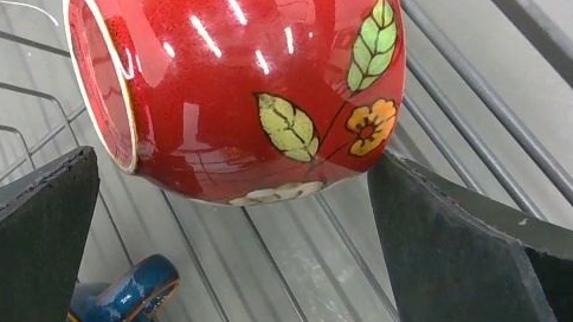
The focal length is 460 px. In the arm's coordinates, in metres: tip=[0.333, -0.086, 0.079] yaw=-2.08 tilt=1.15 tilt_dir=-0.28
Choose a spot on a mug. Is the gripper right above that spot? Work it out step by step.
Mug: at (233, 20)
Going straight down, the gripper lands at: (230, 157)
Offset right in the picture ≈ 0.029 m
Offset up in the picture ≈ 0.021 m
Picture right, in the arm's axes = (cos(yaw), sin(yaw)) = (cos(-2.08), sin(-2.08)) = (-0.487, -0.873)
Picture up, in the arm's axes = (-sin(yaw), cos(yaw)) = (0.873, -0.487)
Move = offset right × picture right + offset up × picture up = 0.029 × (-0.487, -0.873) + 0.021 × (0.873, -0.487) = (0.004, -0.036) m
Goal = tip + move = (0.333, -0.086) + (0.004, -0.036) = (0.337, -0.122) m
Distance to move = √(0.004² + (-0.036)²) = 0.036 m
Lined up (within 0.02 m)? 0.036 ≥ 0.02, so no
